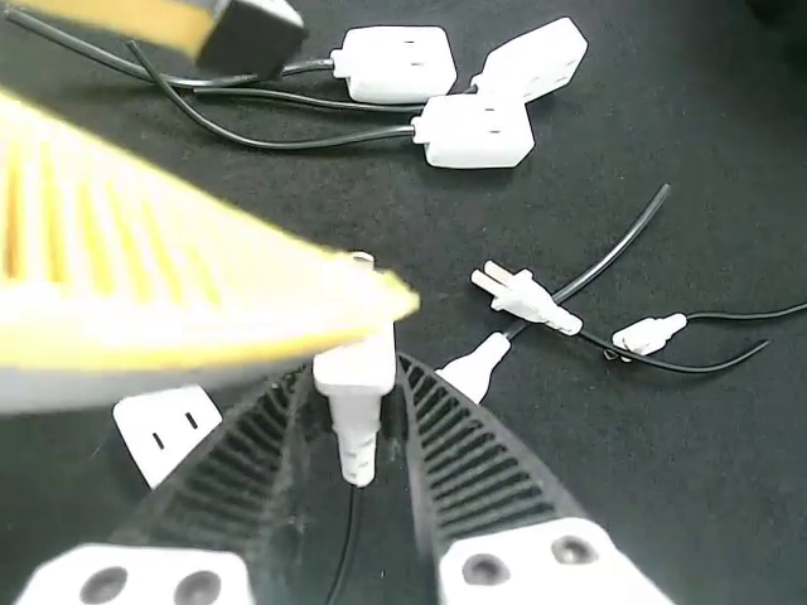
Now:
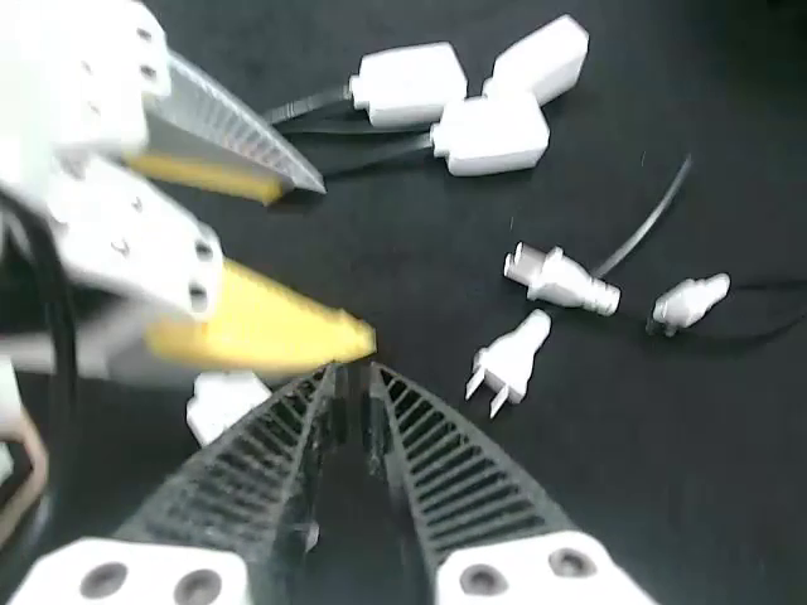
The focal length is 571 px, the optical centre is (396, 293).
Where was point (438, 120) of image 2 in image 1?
[421, 108]
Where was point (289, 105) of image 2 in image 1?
hidden
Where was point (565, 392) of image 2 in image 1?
[518, 409]
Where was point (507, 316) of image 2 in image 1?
[469, 325]
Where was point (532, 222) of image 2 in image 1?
[506, 228]
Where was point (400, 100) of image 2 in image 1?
[384, 78]
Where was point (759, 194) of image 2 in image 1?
[729, 227]
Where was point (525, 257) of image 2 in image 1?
[495, 266]
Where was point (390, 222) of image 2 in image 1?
[358, 210]
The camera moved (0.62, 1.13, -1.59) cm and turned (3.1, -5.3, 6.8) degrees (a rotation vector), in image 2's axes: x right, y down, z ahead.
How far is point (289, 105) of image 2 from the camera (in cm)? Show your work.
Match in image 1: hidden, so can't triangulate
Depth ≈ 28.6 cm
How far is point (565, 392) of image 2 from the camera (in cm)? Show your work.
Match in image 1: (518, 409)
Lens distortion: small
Without the rotation = (518, 409) rotated by (-3.1, 5.3, -6.8) degrees = (592, 426)
Parallax in y = 426 − 392 = 34 px
Pixels from centre = 426 − 293 = 133 px
Depth = (focal length × move down − pixels from centre × move ahead) ÷ parallax = (571 × 1.13 − 133 × (-1.59)) ÷ 34 = (645.23 − (-211.47)) ÷ 34 = 856.7 ÷ 34 = 25.2 cm
